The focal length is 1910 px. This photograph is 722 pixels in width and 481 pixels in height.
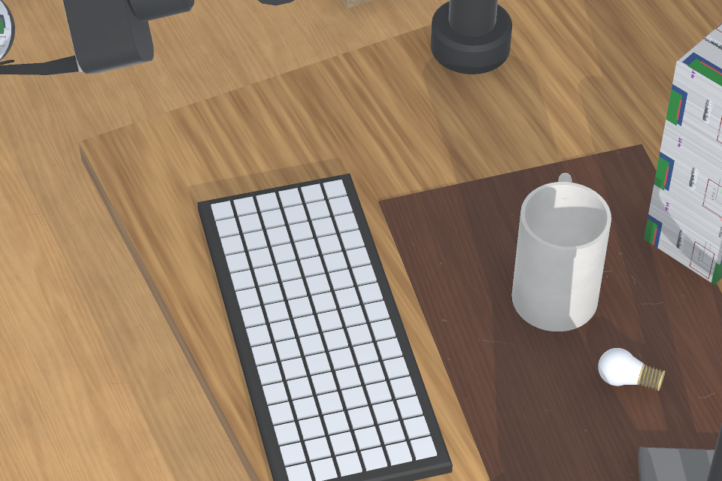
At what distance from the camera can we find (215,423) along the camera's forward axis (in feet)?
7.51

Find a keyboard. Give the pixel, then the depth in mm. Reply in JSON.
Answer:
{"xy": [321, 337], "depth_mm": 1479}

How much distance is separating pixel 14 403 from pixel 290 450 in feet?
3.20

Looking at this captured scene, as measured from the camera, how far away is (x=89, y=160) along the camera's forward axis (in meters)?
1.62

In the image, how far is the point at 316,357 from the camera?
146.3cm

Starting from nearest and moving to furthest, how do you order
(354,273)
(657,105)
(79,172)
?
(354,273) → (657,105) → (79,172)

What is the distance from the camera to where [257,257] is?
1527mm

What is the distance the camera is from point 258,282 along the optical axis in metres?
1.51

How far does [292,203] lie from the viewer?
5.133 ft

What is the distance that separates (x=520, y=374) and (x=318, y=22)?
1.35m

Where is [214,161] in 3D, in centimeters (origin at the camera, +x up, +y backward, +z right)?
(6.7, -161.7, -12.4)

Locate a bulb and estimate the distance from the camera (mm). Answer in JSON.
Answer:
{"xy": [627, 370], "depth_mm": 1446}

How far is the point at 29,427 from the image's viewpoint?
7.498ft

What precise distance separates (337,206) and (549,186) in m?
0.19

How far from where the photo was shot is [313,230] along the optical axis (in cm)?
155.0

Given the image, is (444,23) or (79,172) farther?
(79,172)

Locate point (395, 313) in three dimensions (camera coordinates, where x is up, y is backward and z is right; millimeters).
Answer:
(-57, -1495, 27)

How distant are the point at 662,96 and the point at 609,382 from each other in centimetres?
32.9

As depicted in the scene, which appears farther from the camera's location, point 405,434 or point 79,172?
point 79,172
